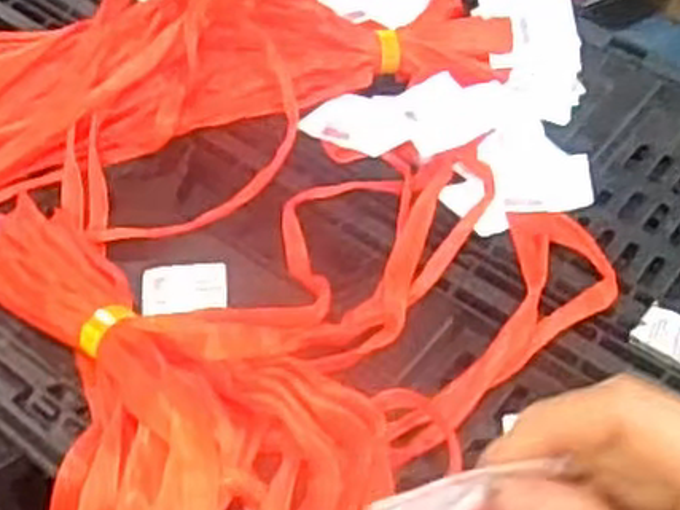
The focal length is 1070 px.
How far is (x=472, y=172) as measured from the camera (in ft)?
1.846

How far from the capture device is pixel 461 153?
573 mm

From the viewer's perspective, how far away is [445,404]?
1.599ft

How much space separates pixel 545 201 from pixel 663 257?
2.66 inches

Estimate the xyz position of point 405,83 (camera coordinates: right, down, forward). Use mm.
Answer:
(39, -100, 616)

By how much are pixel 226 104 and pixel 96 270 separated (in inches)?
4.89

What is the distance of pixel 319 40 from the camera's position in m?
0.598

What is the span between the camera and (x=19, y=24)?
66.3 centimetres

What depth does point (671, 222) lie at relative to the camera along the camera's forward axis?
1.849 feet

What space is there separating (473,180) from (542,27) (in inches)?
4.92

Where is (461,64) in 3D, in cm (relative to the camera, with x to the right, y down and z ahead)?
(7.1, -11.2, 61.6)

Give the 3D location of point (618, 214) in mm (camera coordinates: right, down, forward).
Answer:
(150, -22, 567)

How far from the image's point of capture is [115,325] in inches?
19.38

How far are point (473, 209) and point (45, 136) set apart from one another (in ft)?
0.747

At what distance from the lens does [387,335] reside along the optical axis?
50.0 centimetres

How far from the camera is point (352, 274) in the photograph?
0.538m
